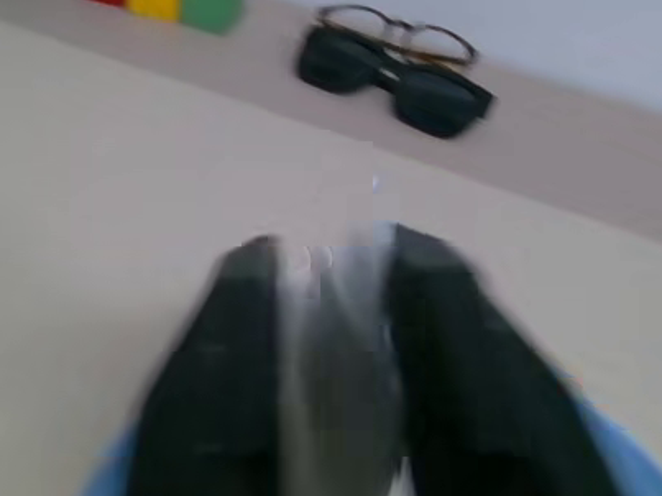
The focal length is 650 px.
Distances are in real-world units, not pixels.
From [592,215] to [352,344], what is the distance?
35.6 centimetres

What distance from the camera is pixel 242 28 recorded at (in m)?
0.520

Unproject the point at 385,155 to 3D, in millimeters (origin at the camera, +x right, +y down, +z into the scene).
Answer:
(34, -59, 413)

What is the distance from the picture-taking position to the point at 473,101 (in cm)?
45.5

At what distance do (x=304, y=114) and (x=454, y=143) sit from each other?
10.3 centimetres

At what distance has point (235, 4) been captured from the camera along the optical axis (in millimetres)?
492

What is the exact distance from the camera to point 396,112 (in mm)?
460

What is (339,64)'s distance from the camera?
0.468m

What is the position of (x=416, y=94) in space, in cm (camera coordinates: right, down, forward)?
(5.9, -10.7, 45.5)

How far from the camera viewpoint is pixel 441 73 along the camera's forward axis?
1.526 ft

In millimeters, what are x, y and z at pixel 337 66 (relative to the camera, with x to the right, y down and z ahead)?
(5, -132, 468)

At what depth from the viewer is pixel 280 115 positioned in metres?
0.423

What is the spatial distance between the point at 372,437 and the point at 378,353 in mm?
11

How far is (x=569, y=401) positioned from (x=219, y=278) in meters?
0.039

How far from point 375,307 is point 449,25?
1.720 ft

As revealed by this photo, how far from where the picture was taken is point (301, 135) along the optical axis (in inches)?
16.08

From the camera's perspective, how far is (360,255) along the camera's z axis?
87mm
